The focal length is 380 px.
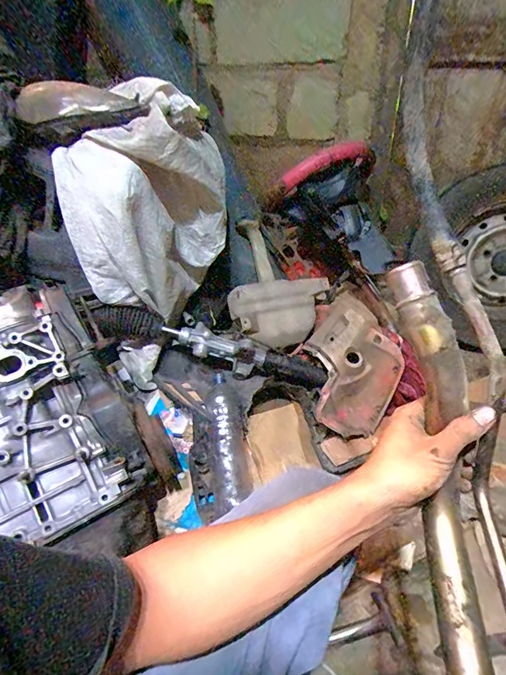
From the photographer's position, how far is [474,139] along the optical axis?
110.2cm

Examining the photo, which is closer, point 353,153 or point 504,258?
point 353,153

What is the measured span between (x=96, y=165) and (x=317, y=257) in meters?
0.653

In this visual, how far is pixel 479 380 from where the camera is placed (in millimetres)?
1104

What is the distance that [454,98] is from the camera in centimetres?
106.2

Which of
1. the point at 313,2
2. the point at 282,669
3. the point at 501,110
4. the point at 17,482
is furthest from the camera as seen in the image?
the point at 501,110

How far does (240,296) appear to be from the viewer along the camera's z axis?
0.998 m

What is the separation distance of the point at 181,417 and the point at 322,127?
99.9 cm

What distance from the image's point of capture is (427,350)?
32.5 cm

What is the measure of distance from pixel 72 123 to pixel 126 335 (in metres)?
0.474

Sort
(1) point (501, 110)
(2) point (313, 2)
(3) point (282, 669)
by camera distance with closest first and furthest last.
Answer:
(3) point (282, 669) < (2) point (313, 2) < (1) point (501, 110)

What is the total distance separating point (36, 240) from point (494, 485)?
3.603 ft

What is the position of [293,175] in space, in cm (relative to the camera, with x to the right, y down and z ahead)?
(11.0, -43.7, 101.7)

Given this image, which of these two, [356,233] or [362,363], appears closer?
[362,363]

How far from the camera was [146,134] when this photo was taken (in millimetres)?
721

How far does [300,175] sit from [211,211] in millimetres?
291

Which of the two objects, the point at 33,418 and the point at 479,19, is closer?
the point at 33,418

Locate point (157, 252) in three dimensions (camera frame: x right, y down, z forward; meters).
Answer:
(-0.216, -0.193, 0.852)

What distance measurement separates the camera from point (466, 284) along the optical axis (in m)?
0.314

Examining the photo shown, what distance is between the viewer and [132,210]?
2.546ft

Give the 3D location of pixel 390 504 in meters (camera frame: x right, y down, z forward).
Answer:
(0.116, 0.142, 0.320)

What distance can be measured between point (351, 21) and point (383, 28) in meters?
0.086

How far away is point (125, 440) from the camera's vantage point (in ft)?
2.246
